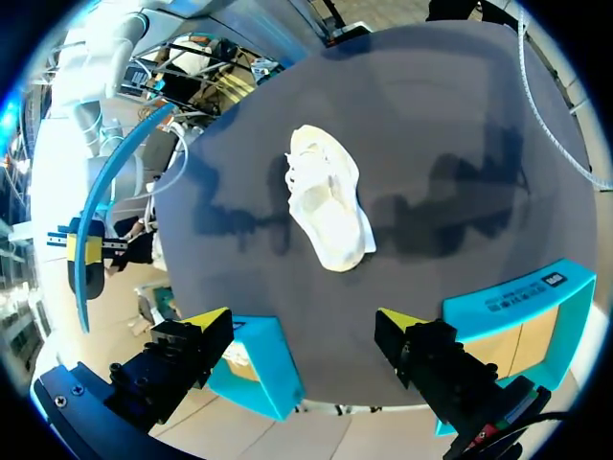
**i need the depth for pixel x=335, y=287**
42.5 cm.

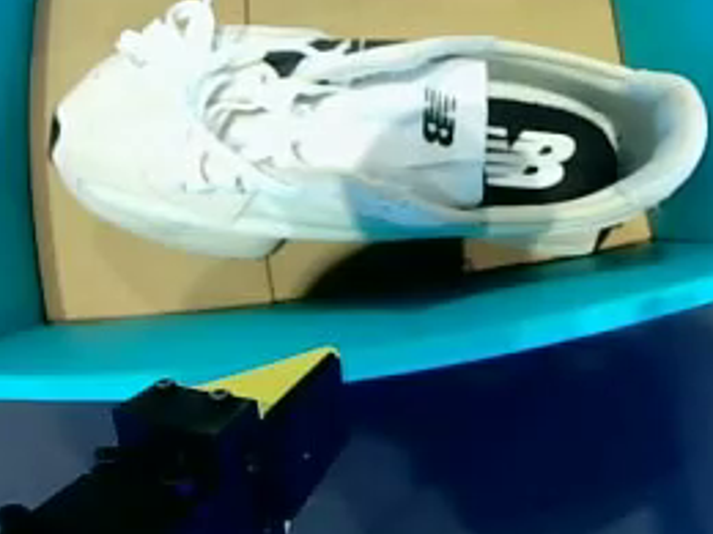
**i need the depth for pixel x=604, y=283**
20.1 cm.

